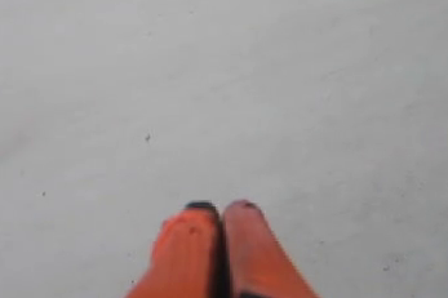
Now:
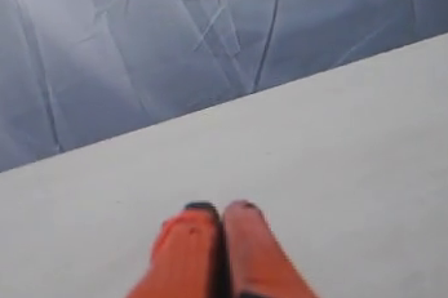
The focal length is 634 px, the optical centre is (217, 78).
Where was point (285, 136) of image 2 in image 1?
[172, 12]
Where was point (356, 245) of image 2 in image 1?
[243, 158]
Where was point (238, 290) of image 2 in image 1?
on the gripper
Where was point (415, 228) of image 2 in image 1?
[304, 142]
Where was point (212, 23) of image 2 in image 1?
out of view
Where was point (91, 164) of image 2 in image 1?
out of view
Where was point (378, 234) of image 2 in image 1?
[267, 146]
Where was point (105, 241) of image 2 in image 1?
out of view
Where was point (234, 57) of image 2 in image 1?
out of view
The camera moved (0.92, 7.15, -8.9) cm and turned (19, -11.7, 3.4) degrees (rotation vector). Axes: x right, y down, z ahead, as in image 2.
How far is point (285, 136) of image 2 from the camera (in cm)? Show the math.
Same point in image 1: (172, 12)
Lens distortion: small
Corrected for the turn = (172, 12) rotated by (-19, 11.7, -3.4) degrees = (306, 225)
Disparity in y = 225 - 136 = 89 px
Pixels from centre = 225 - 78 = 147 px
Depth = (focal length * move down - pixels from centre * move ahead) / disparity = (634 * 7.15 - 147 * (-8.9)) / 89 = (4533.1 - (-1308.3)) / 89 = 5841.4 / 89 = 65.6 cm
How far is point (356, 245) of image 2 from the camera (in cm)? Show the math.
Same point in image 1: (243, 158)
Lens distortion: small
Corrected for the turn = (243, 158) rotated by (-19, 11.7, -3.4) degrees = (399, 391)
Disparity in y = 391 - 245 = 146 px
Pixels from centre = 391 - 78 = 313 px
Depth = (focal length * move down - pixels from centre * move ahead) / disparity = (634 * 7.15 - 313 * (-8.9)) / 146 = (4533.1 - (-2785.7)) / 146 = 7318.8 / 146 = 50.1 cm
